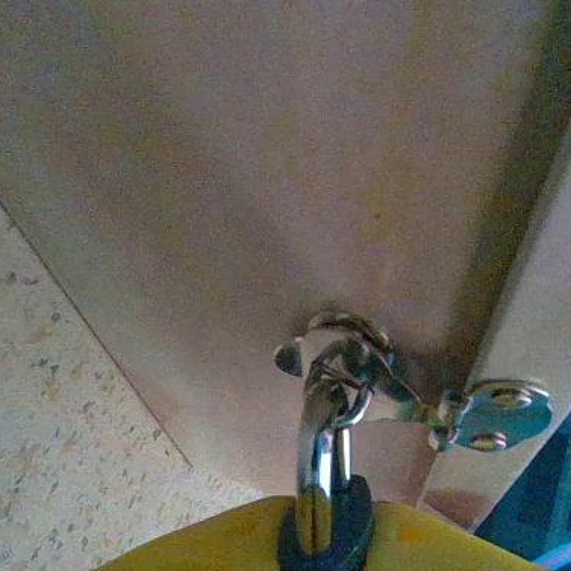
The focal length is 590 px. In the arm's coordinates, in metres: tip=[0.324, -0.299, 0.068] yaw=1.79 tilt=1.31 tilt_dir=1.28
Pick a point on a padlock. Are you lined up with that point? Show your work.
Padlock: at (323, 506)
Where the gripper would land, going straight down: (18, 432)
Error right in the image: about -0.003 m
Error up in the image: about 0.023 m (measured parallel to the ground, though from here the point appears below the landing spot)
Image right, in the arm's axes = (cos(yaw), sin(yaw)) = (cos(1.79), sin(1.79)) = (-0.217, 0.976)
Image up, in the arm's axes = (-sin(yaw), cos(yaw)) = (-0.976, -0.217)
Move = error right * image right + error up * image up = -0.003 * (-0.217, 0.976) + 0.023 * (-0.976, -0.217) = (-0.022, -0.008) m
Goal = tip + move = (0.324, -0.299) + (-0.022, -0.008) = (0.302, -0.307) m
Distance to move = sqrt((-0.022)^2 + (-0.008)^2) = 0.023 m
Lined up (within 0.02 m)? 0.023 >= 0.02, so no
